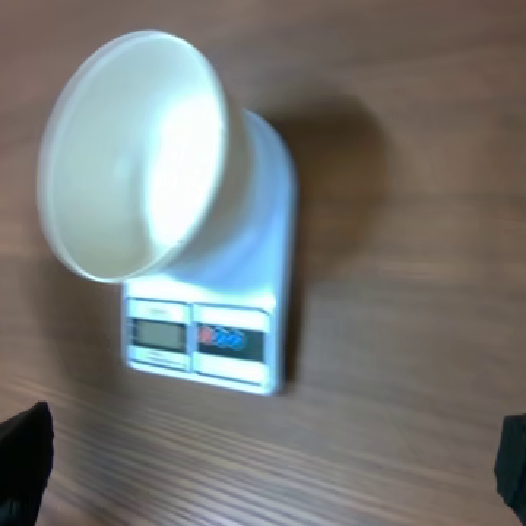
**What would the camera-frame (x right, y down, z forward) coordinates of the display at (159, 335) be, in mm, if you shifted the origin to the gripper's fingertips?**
[-101, 26, 297]

